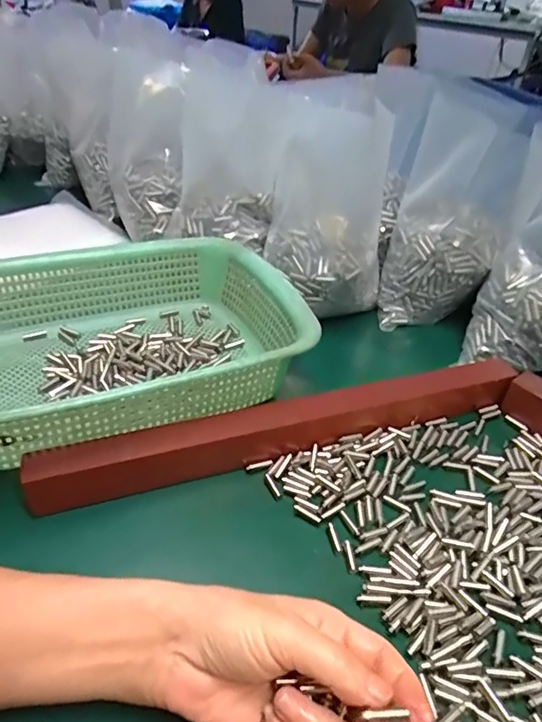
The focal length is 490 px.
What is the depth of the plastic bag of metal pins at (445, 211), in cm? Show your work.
Edges: (453, 98), (390, 331)
True span ≈ 26.2 cm
Span in the image = sqrt((453 - 390)^2 + (331 - 98)^2) = 241 px
Distance from the camera = focal length * true span / span in the image = 490 * 26.2 / 241 = 53.3 cm
